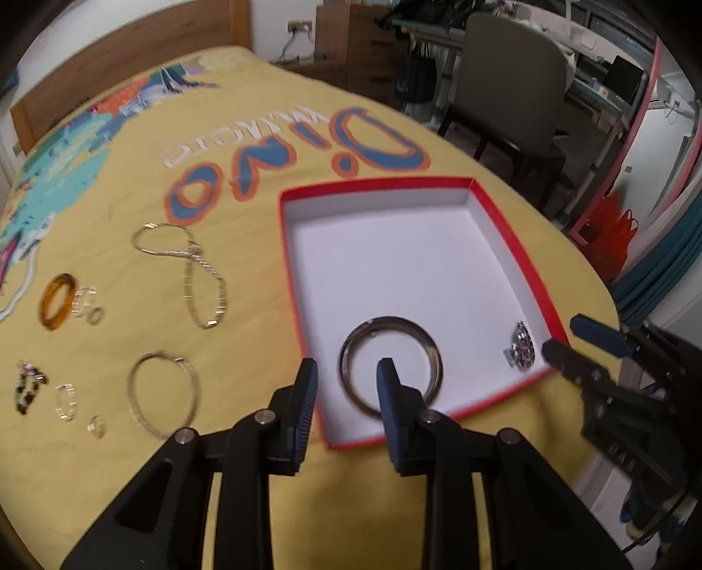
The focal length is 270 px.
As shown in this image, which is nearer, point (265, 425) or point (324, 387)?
point (265, 425)

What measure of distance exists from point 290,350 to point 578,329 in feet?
0.726

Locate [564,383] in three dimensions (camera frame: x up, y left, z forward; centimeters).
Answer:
(-8.1, -20.1, 17.9)

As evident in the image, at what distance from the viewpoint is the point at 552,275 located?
0.246 meters

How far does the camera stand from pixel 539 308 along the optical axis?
19.7cm

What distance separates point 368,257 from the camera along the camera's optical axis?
0.237m

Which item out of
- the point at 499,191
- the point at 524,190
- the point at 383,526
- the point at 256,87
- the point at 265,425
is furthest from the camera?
the point at 524,190

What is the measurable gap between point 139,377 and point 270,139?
0.344 m

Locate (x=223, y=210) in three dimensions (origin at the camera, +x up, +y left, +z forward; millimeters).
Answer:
(91, 133, 258)

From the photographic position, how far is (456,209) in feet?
0.903

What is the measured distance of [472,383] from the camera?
0.606 feet

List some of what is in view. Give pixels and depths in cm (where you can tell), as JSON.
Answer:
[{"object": "bangle", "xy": [435, 362]}, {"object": "red box", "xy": [517, 257], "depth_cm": 21.5}, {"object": "bed", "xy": [109, 482]}]

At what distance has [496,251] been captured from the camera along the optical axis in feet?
0.798

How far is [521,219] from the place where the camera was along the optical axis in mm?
290

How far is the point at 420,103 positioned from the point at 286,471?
183.7 centimetres

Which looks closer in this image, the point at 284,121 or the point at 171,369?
the point at 171,369

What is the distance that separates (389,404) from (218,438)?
0.196 ft

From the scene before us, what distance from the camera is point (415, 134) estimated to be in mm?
394
